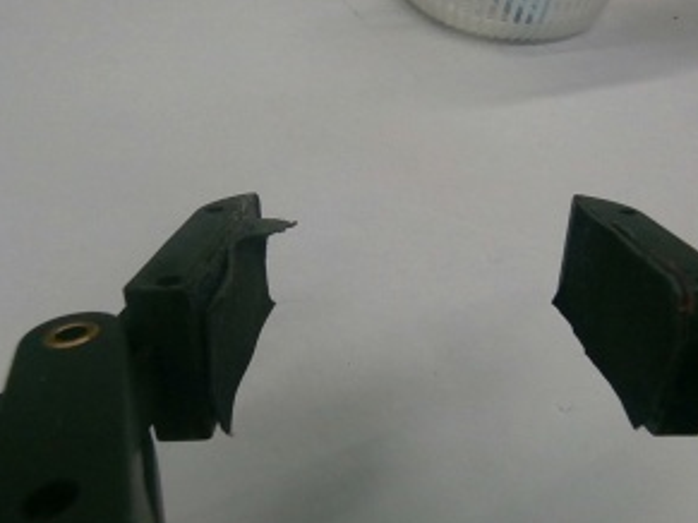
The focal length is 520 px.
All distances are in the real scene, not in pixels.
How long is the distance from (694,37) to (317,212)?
29.0 centimetres

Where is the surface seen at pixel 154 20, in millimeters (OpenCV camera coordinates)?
(-96, -120, 267)

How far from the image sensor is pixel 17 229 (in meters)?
0.17

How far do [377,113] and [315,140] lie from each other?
0.112 ft

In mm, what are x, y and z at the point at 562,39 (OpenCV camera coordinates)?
(124, -128, 292)

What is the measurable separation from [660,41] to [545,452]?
286mm

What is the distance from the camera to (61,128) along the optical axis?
20.7cm

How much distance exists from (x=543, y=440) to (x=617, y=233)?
7.2 centimetres

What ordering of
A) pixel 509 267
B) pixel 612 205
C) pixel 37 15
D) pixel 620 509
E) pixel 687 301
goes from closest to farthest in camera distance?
1. pixel 687 301
2. pixel 612 205
3. pixel 620 509
4. pixel 509 267
5. pixel 37 15

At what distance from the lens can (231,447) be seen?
5.20 inches

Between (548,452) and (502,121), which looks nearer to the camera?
(548,452)

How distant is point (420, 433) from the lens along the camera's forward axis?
13.7cm

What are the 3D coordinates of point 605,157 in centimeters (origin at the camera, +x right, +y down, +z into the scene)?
(11.4, -4.6, 22.3)

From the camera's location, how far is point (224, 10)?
28.0cm

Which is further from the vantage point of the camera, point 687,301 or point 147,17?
point 147,17

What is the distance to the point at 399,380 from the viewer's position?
14.7cm

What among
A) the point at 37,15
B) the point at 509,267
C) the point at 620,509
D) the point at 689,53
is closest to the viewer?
the point at 620,509

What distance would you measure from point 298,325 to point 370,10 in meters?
0.21

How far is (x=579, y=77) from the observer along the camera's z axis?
10.49 inches

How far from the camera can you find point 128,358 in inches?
2.77

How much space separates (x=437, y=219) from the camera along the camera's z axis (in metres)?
0.19

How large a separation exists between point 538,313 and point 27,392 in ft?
0.47
